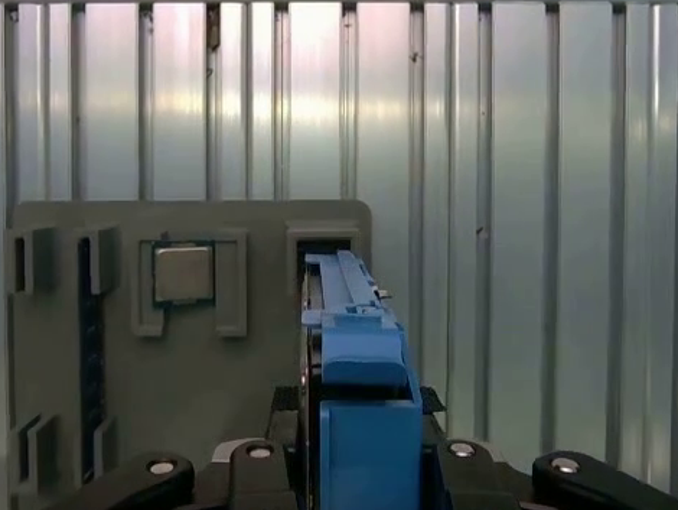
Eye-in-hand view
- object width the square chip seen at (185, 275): 3.2cm
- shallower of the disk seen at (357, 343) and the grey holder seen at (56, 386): the disk
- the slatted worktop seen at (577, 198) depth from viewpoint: 33.7cm
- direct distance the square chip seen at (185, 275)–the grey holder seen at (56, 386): 10.4cm
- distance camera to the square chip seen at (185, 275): 32.1cm
